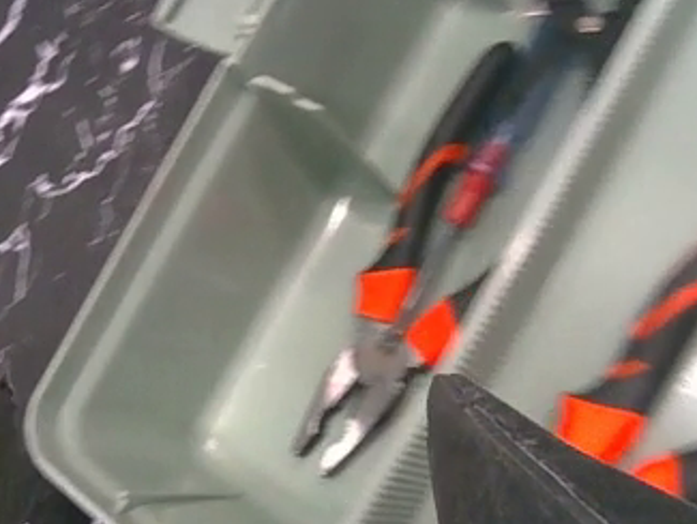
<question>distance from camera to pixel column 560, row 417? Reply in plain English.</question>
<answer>I'd estimate 25.1 centimetres.</answer>
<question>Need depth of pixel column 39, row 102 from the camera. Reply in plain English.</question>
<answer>It's about 50.5 centimetres away.</answer>
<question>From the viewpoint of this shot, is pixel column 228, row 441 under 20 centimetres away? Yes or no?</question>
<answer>no</answer>
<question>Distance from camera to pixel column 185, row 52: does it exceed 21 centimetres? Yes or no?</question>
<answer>yes</answer>
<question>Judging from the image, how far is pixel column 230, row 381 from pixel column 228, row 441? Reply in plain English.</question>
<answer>I get 2.7 centimetres.</answer>
